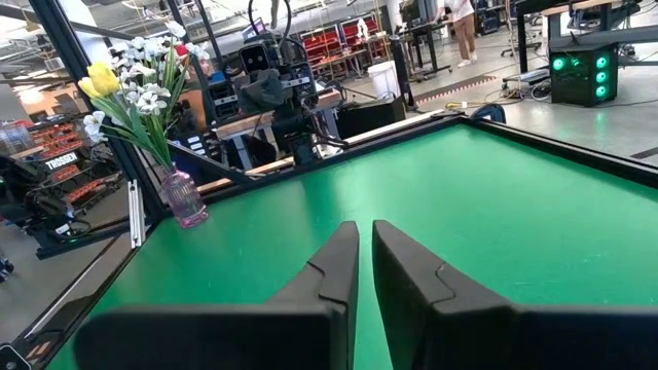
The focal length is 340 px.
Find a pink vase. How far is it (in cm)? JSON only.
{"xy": [181, 193], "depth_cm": 63.8}
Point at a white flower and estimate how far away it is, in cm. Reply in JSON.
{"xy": [175, 30], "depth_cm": 63.9}
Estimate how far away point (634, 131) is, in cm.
225.4
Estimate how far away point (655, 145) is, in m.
2.011
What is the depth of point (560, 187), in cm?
41.1
